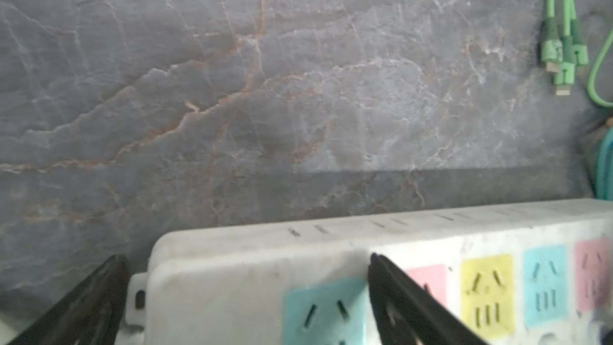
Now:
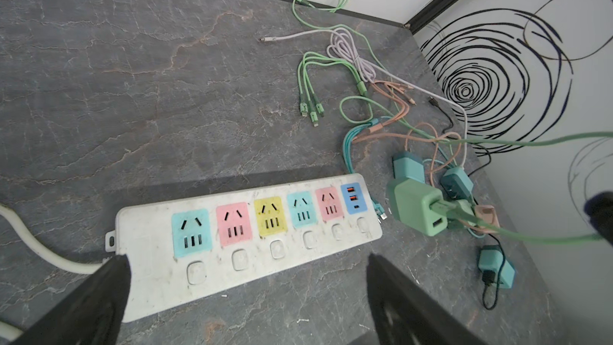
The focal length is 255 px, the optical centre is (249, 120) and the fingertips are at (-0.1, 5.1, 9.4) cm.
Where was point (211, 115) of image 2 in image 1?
[374, 40]
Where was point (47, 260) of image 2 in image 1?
out of view
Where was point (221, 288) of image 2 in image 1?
out of view
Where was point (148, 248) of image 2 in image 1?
out of view
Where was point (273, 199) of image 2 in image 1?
[498, 261]
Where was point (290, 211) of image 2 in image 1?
[524, 290]
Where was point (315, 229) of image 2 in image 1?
[560, 331]
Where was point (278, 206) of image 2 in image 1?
[505, 277]
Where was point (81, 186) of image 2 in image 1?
[85, 187]
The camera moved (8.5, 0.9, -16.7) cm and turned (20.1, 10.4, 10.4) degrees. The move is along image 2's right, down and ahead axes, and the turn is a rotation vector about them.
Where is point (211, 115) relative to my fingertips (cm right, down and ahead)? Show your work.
Same point in image 1: (374, 40)
Lens distortion: small
Without the rotation = (374, 40) rotated by (-20.1, -10.4, -10.4) degrees = (309, 119)
Parallax in x = 309 - 211 = 98 px
Pixels from centre = 309 - 249 = 60 px
Depth = (focal length * move right - pixels from centre * move ahead) / parallax = (255 * 8.5 - 60 * (-16.7)) / 98 = (2167.5 - (-1002)) / 98 = 3169.5 / 98 = 32.3 cm
Right of the camera = (x - centre x) * depth / focal length = (211 - 249) * 32.3 / 255 = -4.8 cm
Down from the camera = (y - centre y) * depth / focal length = (115 - 120) * 32.3 / 255 = -0.6 cm
From the fingertips = (right, down, depth) - fingertips = (-4.8, -0.6, 32.3) - (-0.1, 5.1, 9.4) = (-4.7, -5.7, 22.9) cm
Between the fingers? no
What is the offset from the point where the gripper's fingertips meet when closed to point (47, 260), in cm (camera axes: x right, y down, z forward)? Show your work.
Same point in image 1: out of view, so can't triangulate
Depth by eye: about 20.0 cm
Right of the camera: about -15.9 cm
Down from the camera: about 10.3 cm
From the fingertips = (right, down, depth) - fingertips = (-15.9, 10.3, 20.0) - (-0.1, 5.1, 9.4) = (-15.8, 5.2, 10.6) cm
Between the fingers? no
